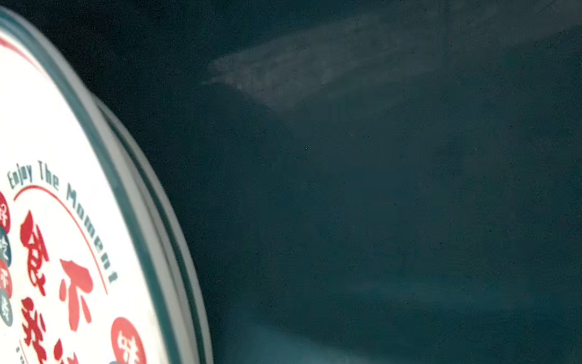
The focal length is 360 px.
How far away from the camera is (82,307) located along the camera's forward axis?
4.26 inches

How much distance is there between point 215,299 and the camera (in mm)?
125

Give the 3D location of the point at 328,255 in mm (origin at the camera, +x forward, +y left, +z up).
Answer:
(110, -10, -20)

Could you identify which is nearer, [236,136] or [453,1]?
[453,1]

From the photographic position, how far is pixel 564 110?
0.298 ft

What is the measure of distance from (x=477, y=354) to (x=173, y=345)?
0.243 feet

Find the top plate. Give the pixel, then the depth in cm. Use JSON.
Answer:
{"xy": [37, 277], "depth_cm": 12.3}

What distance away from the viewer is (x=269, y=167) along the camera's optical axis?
0.115 metres

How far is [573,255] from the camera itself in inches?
3.59

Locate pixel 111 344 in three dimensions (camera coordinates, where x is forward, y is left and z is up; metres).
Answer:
(0.101, 0.057, -0.048)

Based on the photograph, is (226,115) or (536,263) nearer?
(536,263)

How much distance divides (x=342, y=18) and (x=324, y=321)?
78 millimetres

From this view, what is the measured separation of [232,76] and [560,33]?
74mm

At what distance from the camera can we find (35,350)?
132 millimetres

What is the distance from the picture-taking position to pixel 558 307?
0.303 feet

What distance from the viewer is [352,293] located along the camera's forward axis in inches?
4.25

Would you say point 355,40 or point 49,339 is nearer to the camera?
point 355,40
